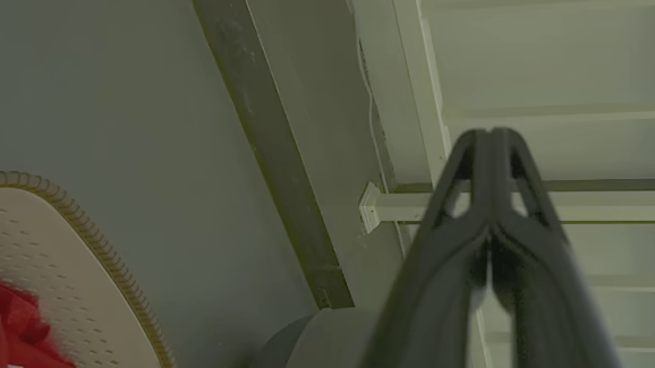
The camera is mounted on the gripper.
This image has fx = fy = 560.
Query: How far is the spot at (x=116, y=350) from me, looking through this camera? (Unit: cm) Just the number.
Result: 52.8
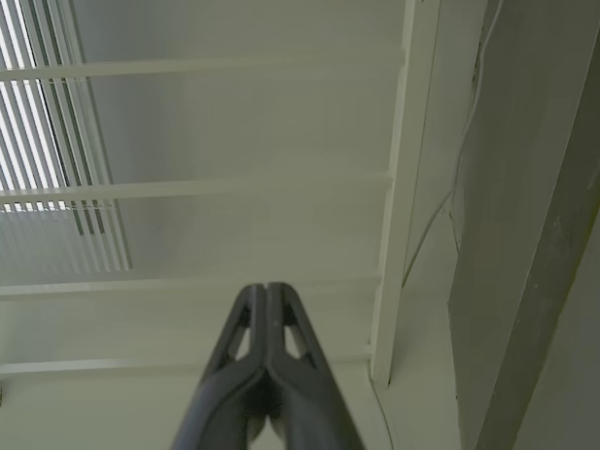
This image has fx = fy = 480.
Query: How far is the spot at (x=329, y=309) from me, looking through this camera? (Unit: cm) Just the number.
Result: 104.6
